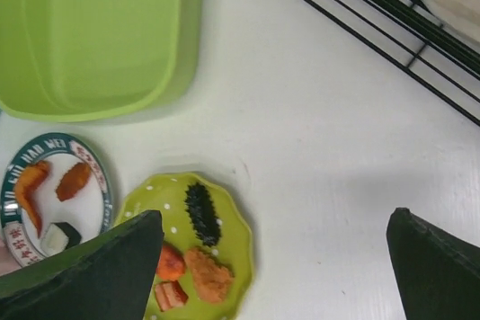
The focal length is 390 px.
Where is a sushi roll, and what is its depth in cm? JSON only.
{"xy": [62, 238], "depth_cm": 49.9}
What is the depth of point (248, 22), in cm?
45.3
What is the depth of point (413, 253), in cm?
12.3
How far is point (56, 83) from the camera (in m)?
0.535
